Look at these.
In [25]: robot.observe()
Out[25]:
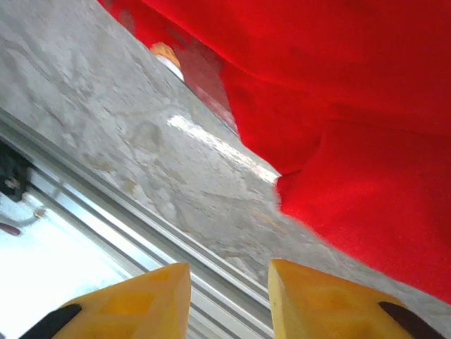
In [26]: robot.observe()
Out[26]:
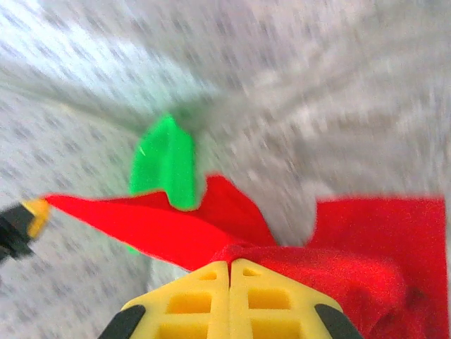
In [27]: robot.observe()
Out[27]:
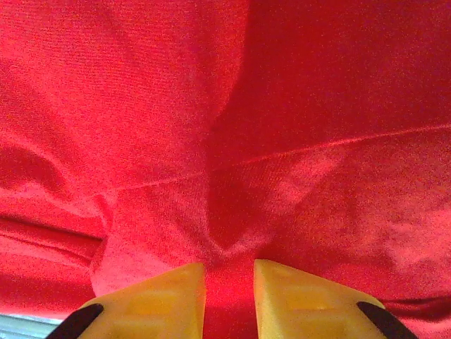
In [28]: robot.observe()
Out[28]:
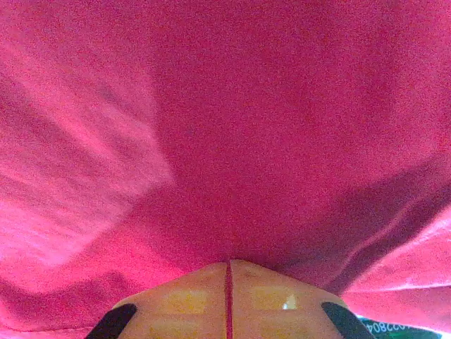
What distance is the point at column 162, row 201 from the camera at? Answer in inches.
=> ~2.5 inches
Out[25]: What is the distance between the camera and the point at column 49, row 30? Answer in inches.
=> ~10.0 inches
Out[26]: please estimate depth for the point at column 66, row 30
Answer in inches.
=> ~22.9 inches
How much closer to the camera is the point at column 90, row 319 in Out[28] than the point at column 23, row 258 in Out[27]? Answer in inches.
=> 2.7 inches
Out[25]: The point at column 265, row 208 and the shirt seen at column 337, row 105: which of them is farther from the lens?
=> the point at column 265, row 208
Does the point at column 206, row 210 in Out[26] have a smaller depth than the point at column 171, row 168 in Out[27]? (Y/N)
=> N
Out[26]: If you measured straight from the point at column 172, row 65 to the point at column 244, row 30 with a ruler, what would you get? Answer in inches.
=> ~8.0 inches
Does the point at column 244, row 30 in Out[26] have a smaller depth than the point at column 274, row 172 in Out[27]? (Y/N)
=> N
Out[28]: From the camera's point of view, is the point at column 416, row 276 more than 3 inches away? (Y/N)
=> Y
